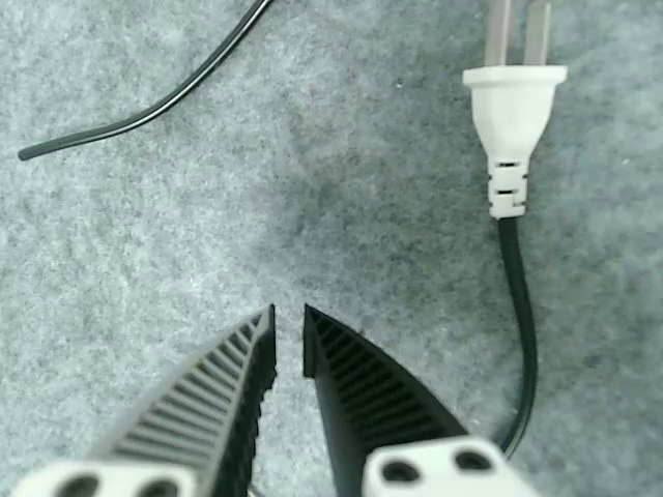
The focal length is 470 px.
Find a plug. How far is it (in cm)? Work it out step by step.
Pixel: (512, 95)
Edges: (472, 94), (549, 118)
Apparent size = sqrt((549 - 472)**2 + (118 - 94)**2) = 81 px
Physical size ~ 2.1 cm
Distance = focal length * physical size / apparent size = 470 * 2.1 / 81 = 12.2 cm
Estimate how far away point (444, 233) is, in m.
0.136
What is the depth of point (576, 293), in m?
0.127
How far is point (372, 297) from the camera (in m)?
0.143
